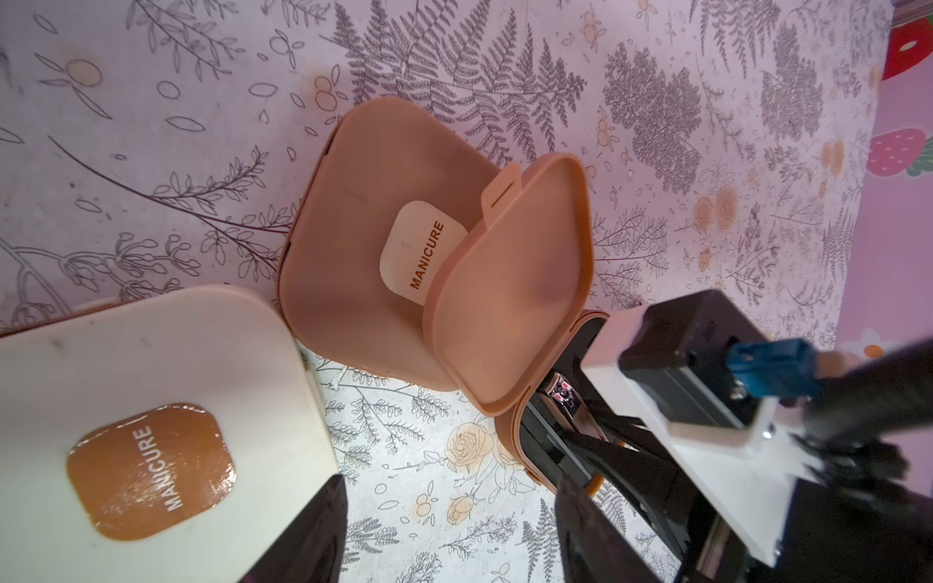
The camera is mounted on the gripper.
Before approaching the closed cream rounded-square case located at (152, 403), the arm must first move 10 cm to the left and 1 cm up.
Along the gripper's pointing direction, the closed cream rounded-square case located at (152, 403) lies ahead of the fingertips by 2 cm.
